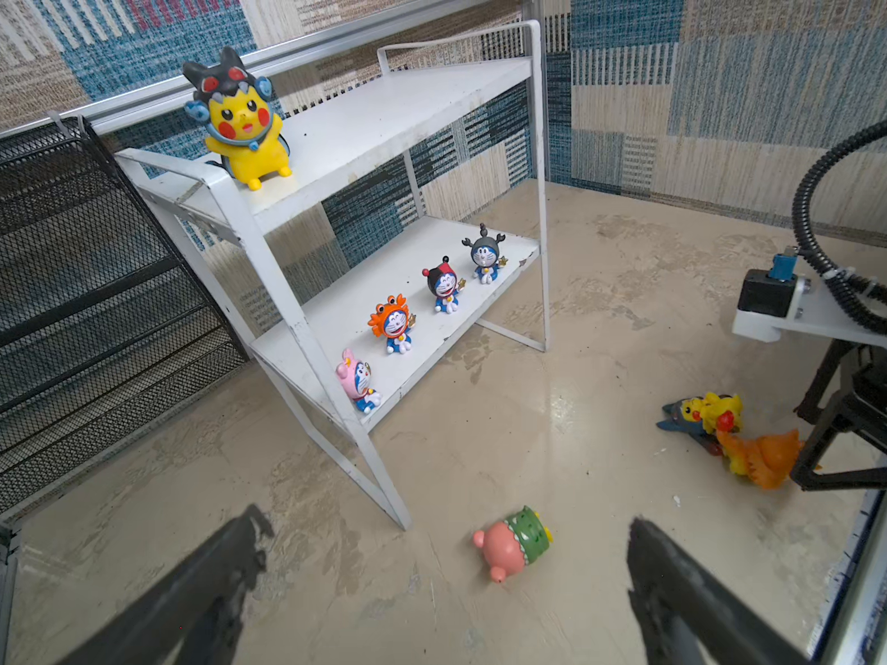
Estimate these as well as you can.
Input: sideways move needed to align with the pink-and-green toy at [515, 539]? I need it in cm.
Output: 6.8 centimeters right
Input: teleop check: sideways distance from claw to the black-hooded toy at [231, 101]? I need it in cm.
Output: 10.8 centimeters left
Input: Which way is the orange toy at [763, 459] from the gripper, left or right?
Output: right
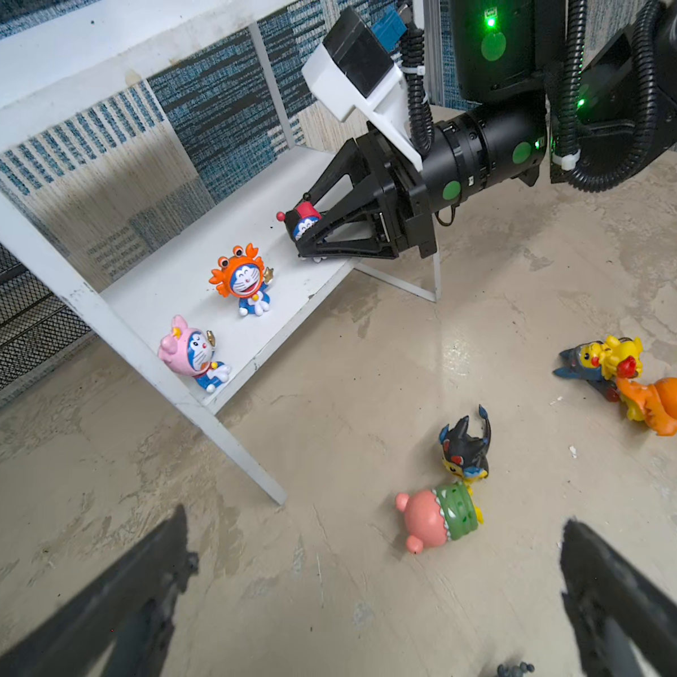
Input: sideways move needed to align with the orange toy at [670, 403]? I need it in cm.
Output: 25.7 centimeters right
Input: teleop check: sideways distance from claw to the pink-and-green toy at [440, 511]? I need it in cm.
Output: 5.4 centimeters right
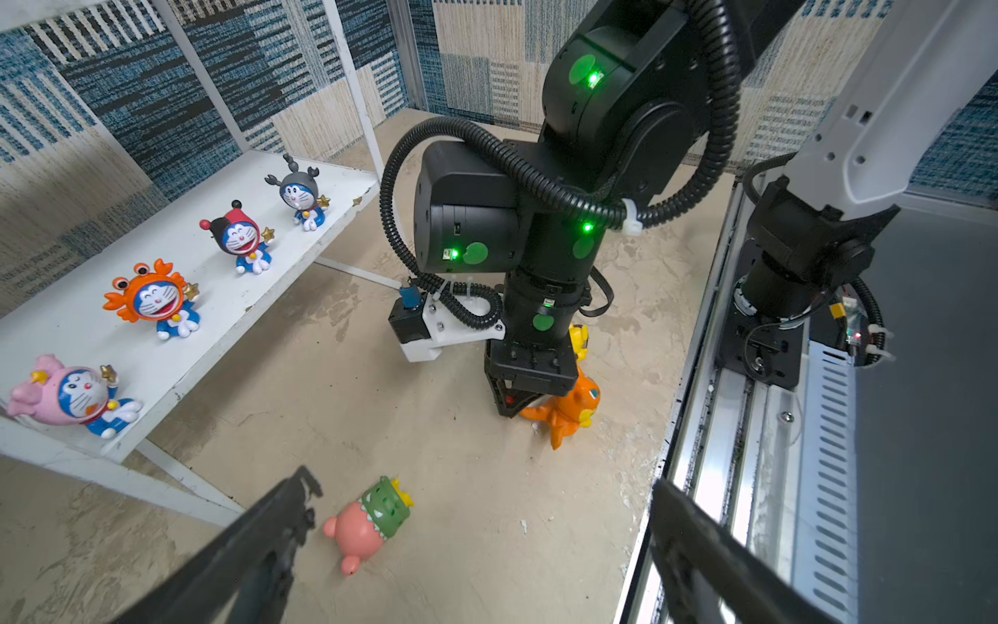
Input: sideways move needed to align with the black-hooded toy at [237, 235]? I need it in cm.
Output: 17.3 centimeters left
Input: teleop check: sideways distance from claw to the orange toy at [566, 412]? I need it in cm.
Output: 8.3 centimeters right
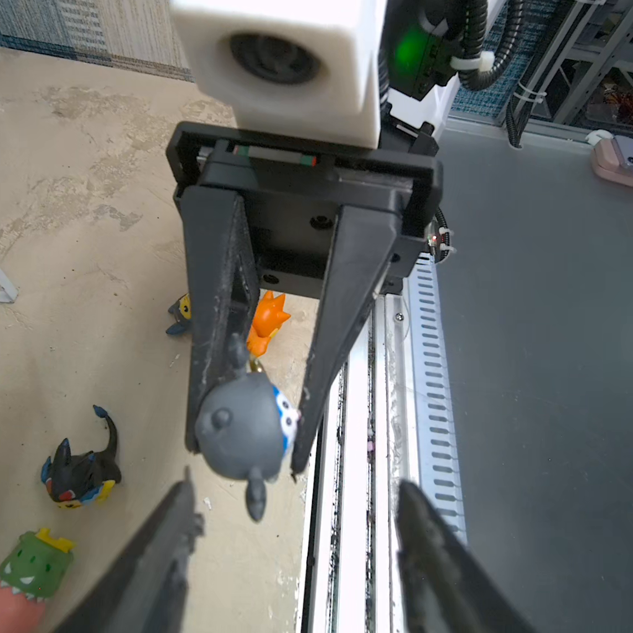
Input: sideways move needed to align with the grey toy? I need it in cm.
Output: 1.3 centimeters left
